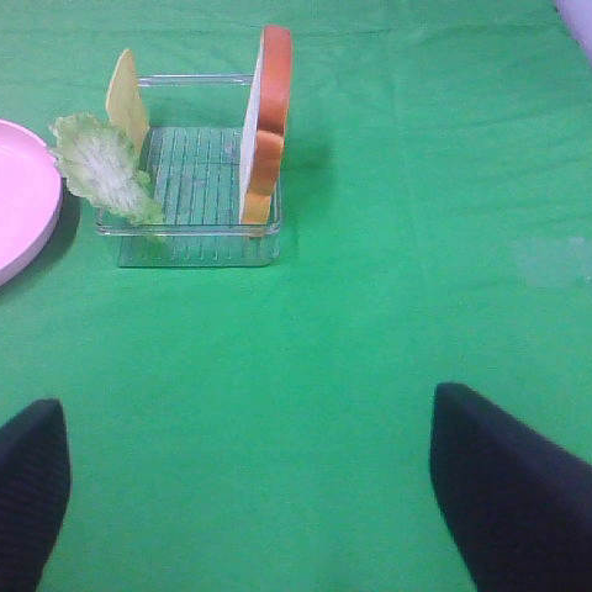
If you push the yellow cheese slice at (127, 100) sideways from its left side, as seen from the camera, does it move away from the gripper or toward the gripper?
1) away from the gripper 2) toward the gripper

2) toward the gripper

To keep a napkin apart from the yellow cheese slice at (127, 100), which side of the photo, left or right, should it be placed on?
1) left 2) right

2) right

